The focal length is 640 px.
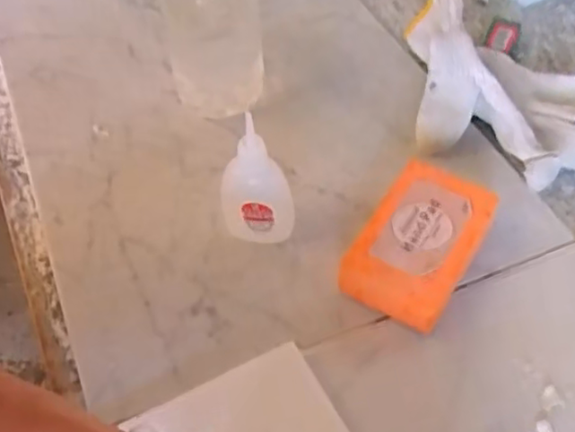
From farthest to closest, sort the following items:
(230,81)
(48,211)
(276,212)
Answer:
(230,81), (48,211), (276,212)

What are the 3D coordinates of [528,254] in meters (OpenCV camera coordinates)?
(0.144, 0.023, 0.393)

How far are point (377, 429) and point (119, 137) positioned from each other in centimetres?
27.3

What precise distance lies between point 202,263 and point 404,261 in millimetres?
120

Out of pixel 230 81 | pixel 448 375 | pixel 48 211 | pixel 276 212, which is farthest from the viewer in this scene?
pixel 230 81

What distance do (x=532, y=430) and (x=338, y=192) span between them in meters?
0.18

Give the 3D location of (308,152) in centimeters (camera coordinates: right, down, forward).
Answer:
(1.4, -4.4, 45.3)

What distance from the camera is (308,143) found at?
457mm

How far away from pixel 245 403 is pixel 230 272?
0.293 ft

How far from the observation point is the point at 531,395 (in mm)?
337

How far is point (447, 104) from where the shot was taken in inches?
17.21

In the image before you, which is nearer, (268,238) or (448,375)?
(448,375)

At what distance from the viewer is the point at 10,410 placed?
0.23m

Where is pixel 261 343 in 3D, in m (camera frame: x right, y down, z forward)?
(-0.014, 0.071, 0.353)

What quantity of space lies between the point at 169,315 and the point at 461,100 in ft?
0.78

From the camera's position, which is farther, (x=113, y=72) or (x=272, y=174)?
(x=113, y=72)

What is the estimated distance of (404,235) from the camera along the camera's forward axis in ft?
1.19

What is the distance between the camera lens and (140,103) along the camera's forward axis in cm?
49.0

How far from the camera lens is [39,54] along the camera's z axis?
52.5cm

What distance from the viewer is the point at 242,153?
0.35 metres

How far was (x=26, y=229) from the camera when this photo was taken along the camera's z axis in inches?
16.85

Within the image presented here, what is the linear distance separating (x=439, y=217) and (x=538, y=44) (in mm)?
228

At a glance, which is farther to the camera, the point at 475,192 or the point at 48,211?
the point at 48,211
